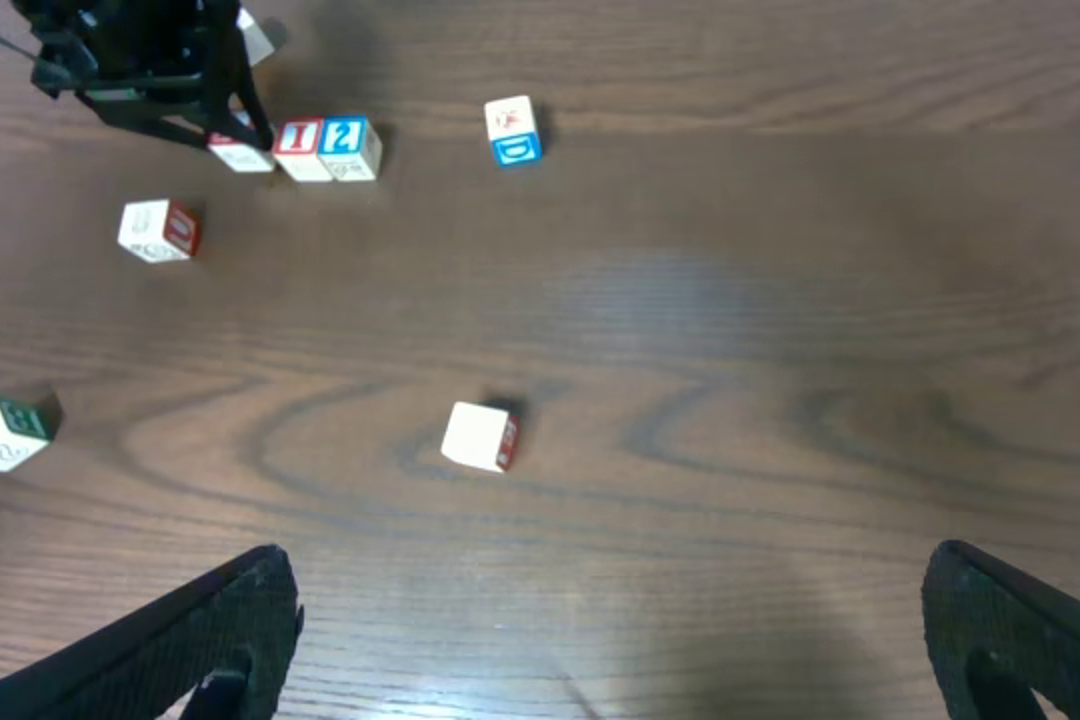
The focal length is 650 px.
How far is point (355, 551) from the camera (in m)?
0.367
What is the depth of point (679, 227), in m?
0.418
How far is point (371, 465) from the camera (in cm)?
38.2
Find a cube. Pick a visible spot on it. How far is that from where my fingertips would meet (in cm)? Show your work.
Where the fingertips would meet: at (598, 595), depth ~ 9.5 cm
Cube: at (479, 443), depth ~ 35.2 cm
Forward = object depth - fingertip depth = 35.2 - 9.5 = 25.7 cm
Right of the fingertips ~ -6.5 cm
Down from the fingertips ~ 1.2 cm
Total distance = sqrt(forward**2 + right**2 + down**2) = sqrt(25.7**2 + (-6.5)**2 + 1.2**2) = 26.5 cm
